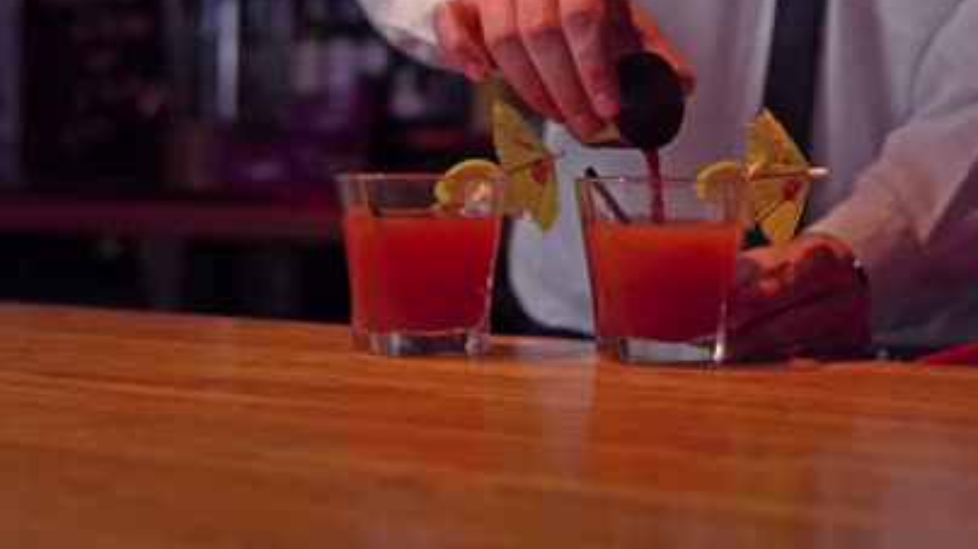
- the second cocktail glass at 659,264_width (cm): 9.1
- the glass rim at 410,177 depth from viewpoint (cm): 119.0
- max dimension of the glass rim at 410,177 (cm): 8.9
- measured depth of the second cocktail glass at 659,264 (cm): 114.8
